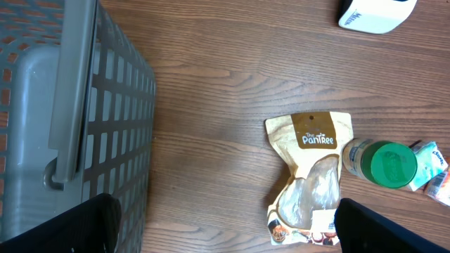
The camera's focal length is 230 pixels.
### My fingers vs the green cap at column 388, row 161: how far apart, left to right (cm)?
Estimate: 23.0 cm to the right.

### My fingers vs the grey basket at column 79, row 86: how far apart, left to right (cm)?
Estimate: 8.5 cm to the left.

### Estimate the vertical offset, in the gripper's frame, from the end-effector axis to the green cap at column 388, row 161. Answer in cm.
Move the gripper 11.2 cm down.

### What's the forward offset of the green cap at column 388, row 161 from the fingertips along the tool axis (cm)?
Roughly 19.7 cm.

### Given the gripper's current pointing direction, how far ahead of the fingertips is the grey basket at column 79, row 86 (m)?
0.058 m ahead.

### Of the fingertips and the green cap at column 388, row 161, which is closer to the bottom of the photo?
The fingertips are nearer the bottom of the photo than the green cap at column 388, row 161.

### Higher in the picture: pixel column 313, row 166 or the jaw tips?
Pixel column 313, row 166 is higher in the picture.

